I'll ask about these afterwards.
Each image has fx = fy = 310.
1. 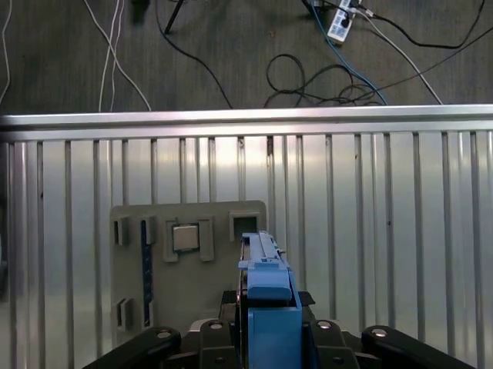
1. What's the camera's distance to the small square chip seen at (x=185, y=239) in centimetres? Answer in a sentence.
The distance from the camera to the small square chip seen at (x=185, y=239) comes out to 39.9 cm.
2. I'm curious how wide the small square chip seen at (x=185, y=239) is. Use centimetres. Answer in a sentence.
From the image, the width of the small square chip seen at (x=185, y=239) is estimated at 3.3 cm.
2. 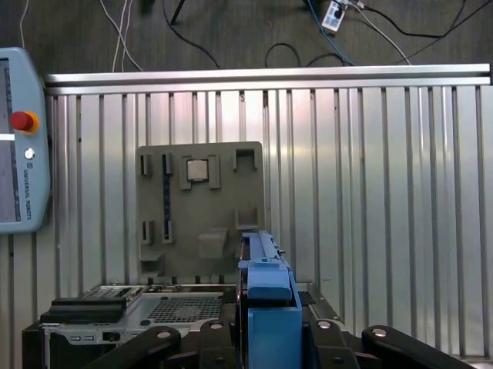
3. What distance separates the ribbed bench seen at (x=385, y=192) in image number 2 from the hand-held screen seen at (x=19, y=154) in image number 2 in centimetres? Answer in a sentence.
The Euclidean distance from the ribbed bench seen at (x=385, y=192) in image number 2 to the hand-held screen seen at (x=19, y=154) in image number 2 measures 59.9 cm.
